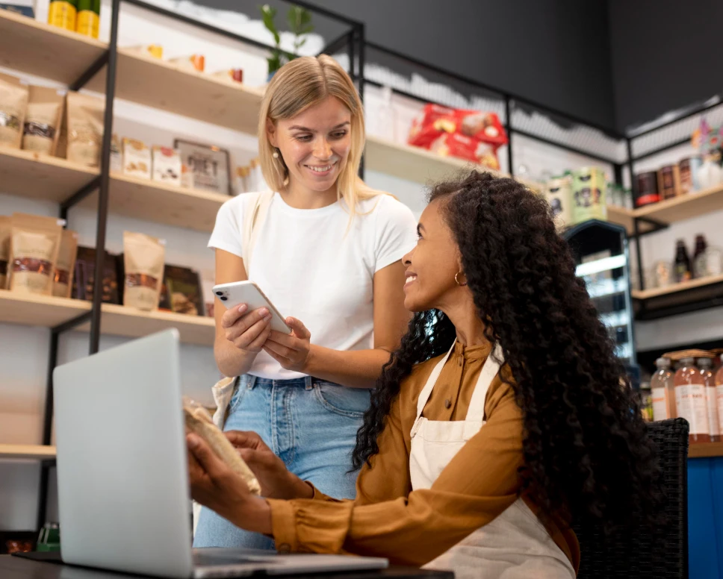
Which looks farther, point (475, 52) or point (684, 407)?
point (475, 52)

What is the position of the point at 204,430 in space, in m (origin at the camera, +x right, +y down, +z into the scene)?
(-0.17, 0.15, 0.83)

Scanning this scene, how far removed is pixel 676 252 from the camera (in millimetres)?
4398

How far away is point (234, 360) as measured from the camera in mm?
1530

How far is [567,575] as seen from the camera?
1120mm

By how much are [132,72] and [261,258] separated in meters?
1.55

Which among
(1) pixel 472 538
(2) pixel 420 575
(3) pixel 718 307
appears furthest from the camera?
(3) pixel 718 307

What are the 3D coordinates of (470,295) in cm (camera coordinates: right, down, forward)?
(19, 1, 139)

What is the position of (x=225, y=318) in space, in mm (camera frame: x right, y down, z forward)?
(-235, 51, 1352)

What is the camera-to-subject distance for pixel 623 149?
16.4ft

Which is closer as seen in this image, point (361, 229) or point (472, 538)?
point (472, 538)

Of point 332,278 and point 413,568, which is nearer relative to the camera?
point 413,568

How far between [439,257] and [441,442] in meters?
0.35

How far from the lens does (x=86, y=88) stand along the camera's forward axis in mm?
2979

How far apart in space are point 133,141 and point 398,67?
178cm

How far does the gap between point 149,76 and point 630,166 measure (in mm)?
3142

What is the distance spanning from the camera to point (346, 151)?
169 centimetres

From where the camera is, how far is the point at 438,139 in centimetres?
382

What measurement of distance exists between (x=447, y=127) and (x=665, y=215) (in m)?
1.50

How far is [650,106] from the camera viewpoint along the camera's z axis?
487cm

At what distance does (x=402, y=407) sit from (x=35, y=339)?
186 cm

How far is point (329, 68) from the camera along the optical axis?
1.67 meters

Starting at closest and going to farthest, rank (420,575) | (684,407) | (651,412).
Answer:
1. (420,575)
2. (684,407)
3. (651,412)
